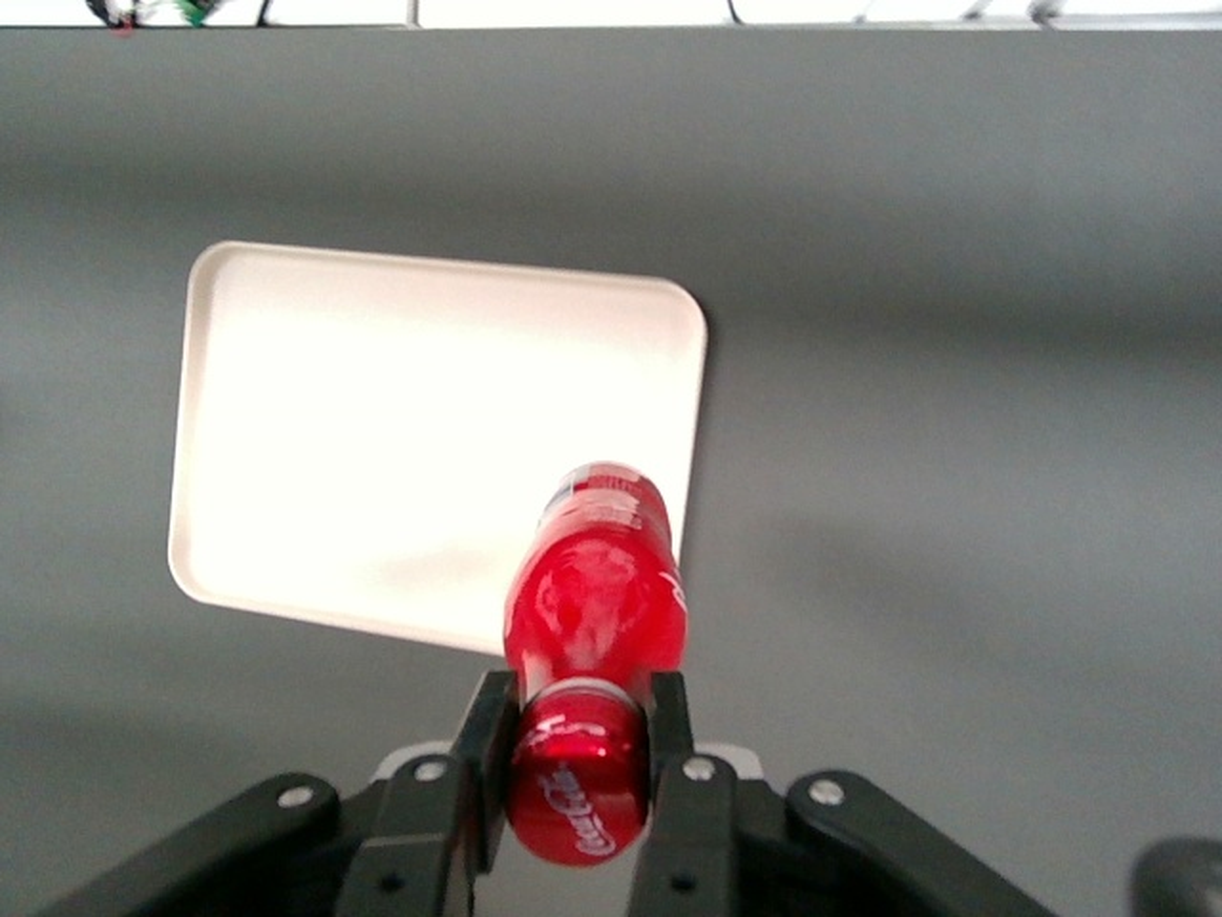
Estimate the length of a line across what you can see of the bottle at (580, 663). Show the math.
True size ≈ 4.1 cm
Opposite edges: (510, 663), (678, 663)
Apparent size = 678 − 510 = 168 px
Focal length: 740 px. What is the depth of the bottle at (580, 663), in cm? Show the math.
Depth = focal length × true size ÷ apparent size = 740 × 4.1 ÷ 168 = 18.1 cm
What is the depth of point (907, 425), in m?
0.480
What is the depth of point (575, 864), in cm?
13.4
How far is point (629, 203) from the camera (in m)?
0.497
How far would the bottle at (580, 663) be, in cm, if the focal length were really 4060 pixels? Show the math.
Depth = focal length × true size ÷ apparent size = 4060 × 4.1 ÷ 168 = 99.1 cm
